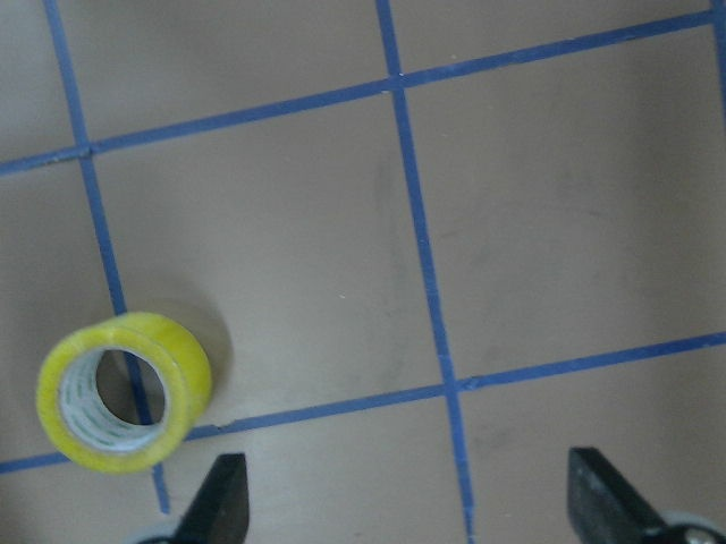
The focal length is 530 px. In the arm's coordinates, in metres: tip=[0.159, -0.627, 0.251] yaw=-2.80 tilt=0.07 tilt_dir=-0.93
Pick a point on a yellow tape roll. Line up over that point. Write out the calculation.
Yellow tape roll: at (89, 435)
Spot straight below the gripper: (390, 335)
Error right in the picture ≈ -0.222 m
Error up in the picture ≈ -0.064 m
Picture right, in the arm's axes = (cos(yaw), sin(yaw)) = (cos(-2.80), sin(-2.80)) = (-0.942, -0.335)
Picture up, in the arm's axes = (-sin(yaw), cos(yaw)) = (0.335, -0.942)
Move = error right × picture right + error up × picture up = -0.222 × (-0.942, -0.335) + (-0.064) × (0.335, -0.942) = (0.188, 0.135) m
New position = tip + move = (0.159, -0.627) + (0.188, 0.135) = (0.347, -0.492) m
Distance to move = √(0.188² + 0.135²) = 0.231 m
Lined up already (within 0.02 m)? 0.231 ≥ 0.02, so no
